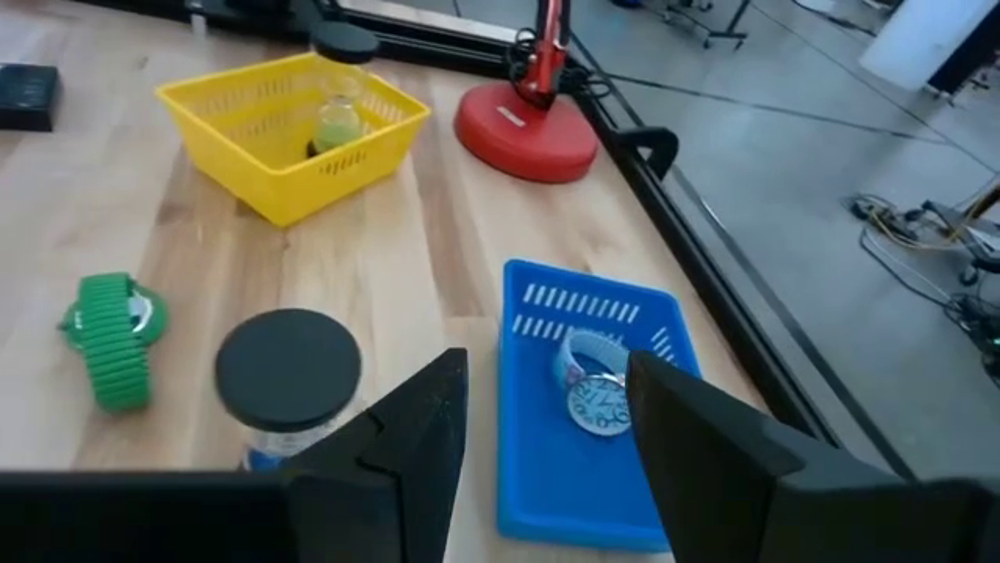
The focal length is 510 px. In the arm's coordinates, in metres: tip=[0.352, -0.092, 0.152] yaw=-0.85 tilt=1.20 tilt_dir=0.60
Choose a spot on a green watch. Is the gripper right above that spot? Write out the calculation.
Green watch: at (113, 322)
Where the gripper would land: below the image
Offset right in the image ≈ -0.154 m
Offset up in the image ≈ 0.086 m
Image right, in the arm's axes = (cos(yaw), sin(yaw)) = (cos(-0.85), sin(-0.85)) = (0.660, -0.751)
Image up, in the arm's axes = (-sin(yaw), cos(yaw)) = (0.751, 0.660)
Move = offset right * image right + offset up * image up = -0.154 * (0.660, -0.751) + 0.086 * (0.751, 0.660) = (-0.037, 0.172) m
Target = tip + move = (0.352, -0.092) + (-0.037, 0.172) = (0.315, 0.080) m
Length of the move = sqrt((-0.037)^2 + 0.172^2) = 0.176 m
Lined up (within 0.02 m)? 0.176 >= 0.02, so no
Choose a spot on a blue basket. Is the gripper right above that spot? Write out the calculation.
Blue basket: at (574, 498)
Where the gripper would land: below the image
Offset right in the image ≈ 0.077 m
Offset up in the image ≈ 0.054 m
Image right, in the arm's axes = (cos(yaw), sin(yaw)) = (cos(-0.85), sin(-0.85)) = (0.660, -0.751)
Image up, in the arm's axes = (-sin(yaw), cos(yaw)) = (0.751, 0.660)
Move = offset right * image right + offset up * image up = 0.077 * (0.660, -0.751) + 0.054 * (0.751, 0.660) = (0.091, -0.022) m
Target = tip + move = (0.352, -0.092) + (0.091, -0.022) = (0.443, -0.114) m
Length of the move = sqrt(0.091^2 + (-0.022)^2) = 0.094 m
Lined up (within 0.02 m)? 0.094 >= 0.02, so no
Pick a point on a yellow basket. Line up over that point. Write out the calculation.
Yellow basket: at (244, 110)
Where the gripper would land: below the image
Offset right in the image ≈ -0.171 m
Offset up in the image ≈ 0.293 m
Image right, in the arm's axes = (cos(yaw), sin(yaw)) = (cos(-0.85), sin(-0.85)) = (0.660, -0.751)
Image up, in the arm's axes = (-sin(yaw), cos(yaw)) = (0.751, 0.660)
Move = offset right * image right + offset up * image up = -0.171 * (0.660, -0.751) + 0.293 * (0.751, 0.660) = (0.107, 0.322) m
Target = tip + move = (0.352, -0.092) + (0.107, 0.322) = (0.459, 0.230) m
Length of the move = sqrt(0.107^2 + 0.322^2) = 0.339 m
Lined up to begin with (within 0.02 m)? 0.339 >= 0.02, so no
